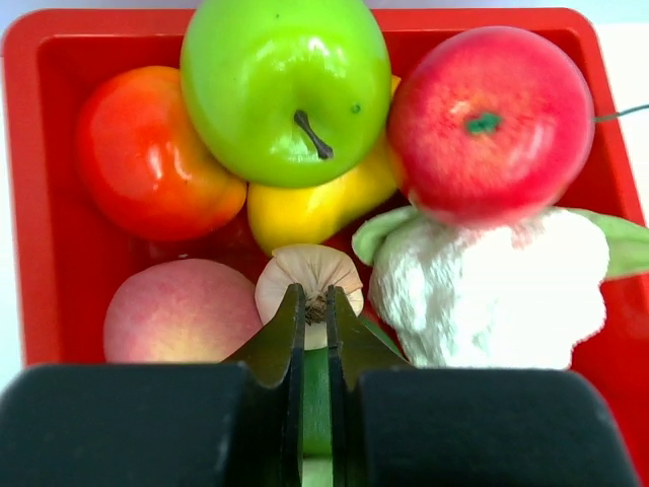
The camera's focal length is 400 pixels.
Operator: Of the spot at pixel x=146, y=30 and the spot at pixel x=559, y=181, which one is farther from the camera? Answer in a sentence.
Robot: Of the spot at pixel x=559, y=181 and the spot at pixel x=146, y=30, the more distant from the viewpoint is the spot at pixel x=146, y=30.
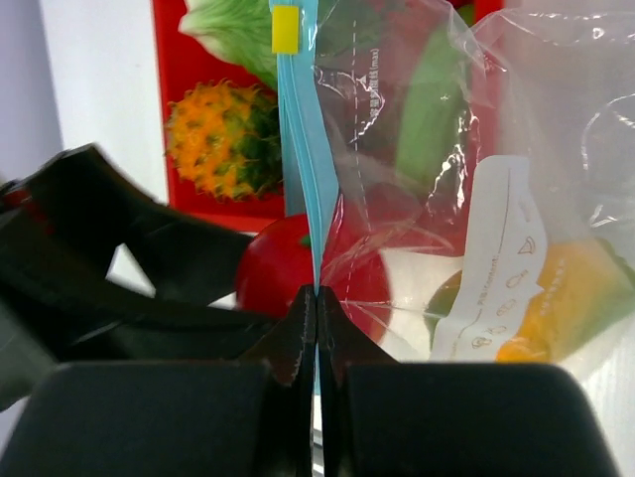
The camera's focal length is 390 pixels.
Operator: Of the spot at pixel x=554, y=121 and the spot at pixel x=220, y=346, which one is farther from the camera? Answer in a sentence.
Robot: Of the spot at pixel x=220, y=346 and the spot at pixel x=554, y=121, the more distant from the viewpoint is the spot at pixel x=554, y=121.
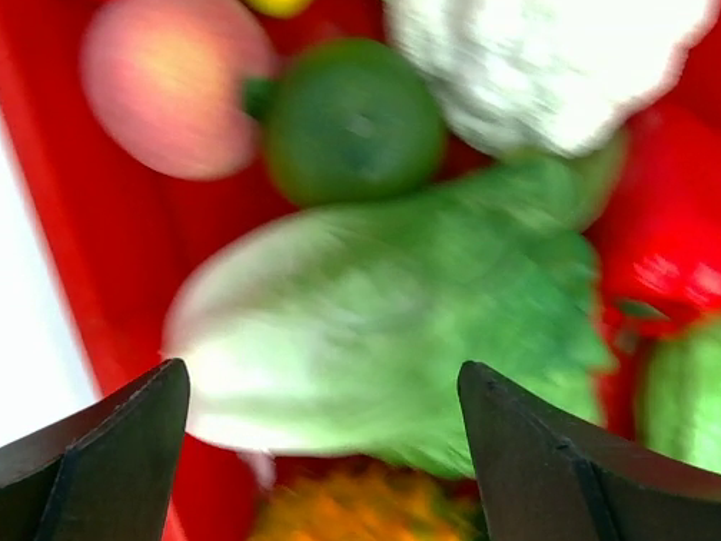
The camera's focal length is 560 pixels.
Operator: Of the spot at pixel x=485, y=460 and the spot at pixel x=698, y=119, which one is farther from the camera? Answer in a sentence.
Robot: Of the spot at pixel x=698, y=119 and the spot at pixel x=485, y=460, the more distant from the viewpoint is the spot at pixel x=698, y=119.
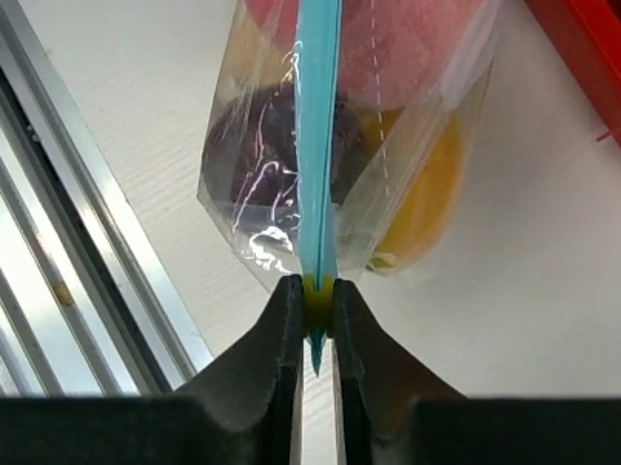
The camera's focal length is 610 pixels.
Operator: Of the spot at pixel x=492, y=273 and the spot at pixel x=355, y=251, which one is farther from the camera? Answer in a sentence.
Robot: Of the spot at pixel x=355, y=251 and the spot at pixel x=492, y=273, the more distant from the viewpoint is the spot at pixel x=492, y=273.
